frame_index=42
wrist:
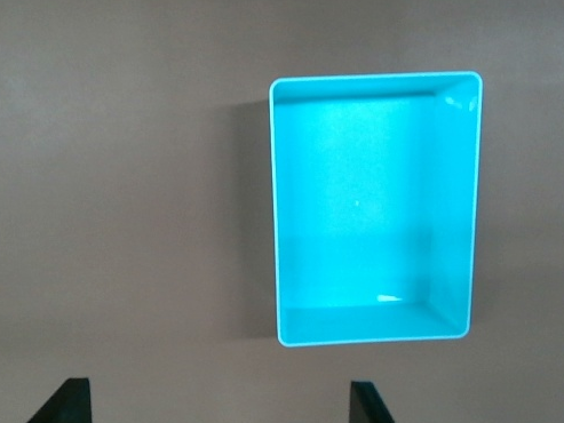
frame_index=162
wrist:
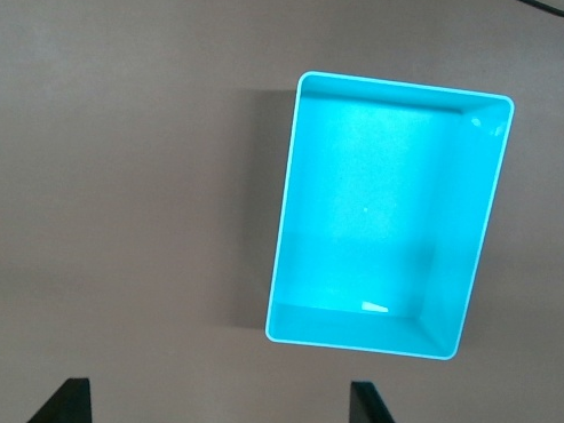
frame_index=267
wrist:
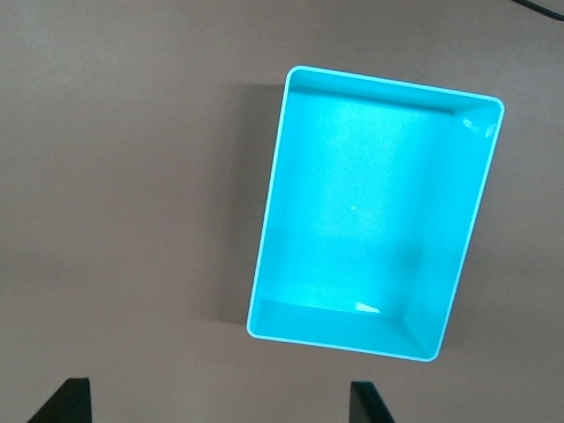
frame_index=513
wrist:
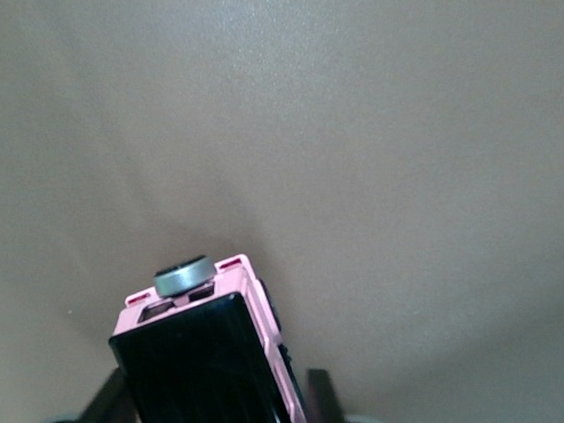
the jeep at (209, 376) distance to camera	13 centimeters
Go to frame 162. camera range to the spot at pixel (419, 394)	68 centimeters
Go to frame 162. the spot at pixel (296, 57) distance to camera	58 centimeters
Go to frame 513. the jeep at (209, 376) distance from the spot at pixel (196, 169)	8 centimeters
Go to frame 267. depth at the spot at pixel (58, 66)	56 centimeters
